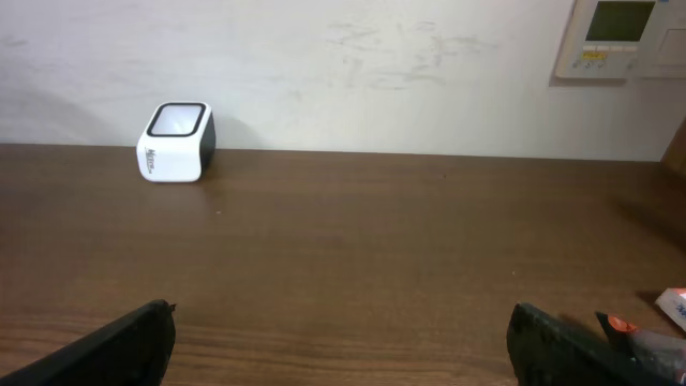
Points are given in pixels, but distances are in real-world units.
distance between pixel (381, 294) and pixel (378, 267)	3.8 centimetres
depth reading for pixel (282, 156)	60.9 centimetres
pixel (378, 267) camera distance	36.4 centimetres
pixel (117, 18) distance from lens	54.0 centimetres
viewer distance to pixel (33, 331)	28.8 centimetres
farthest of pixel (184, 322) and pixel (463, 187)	pixel (463, 187)
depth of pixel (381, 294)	33.1 centimetres
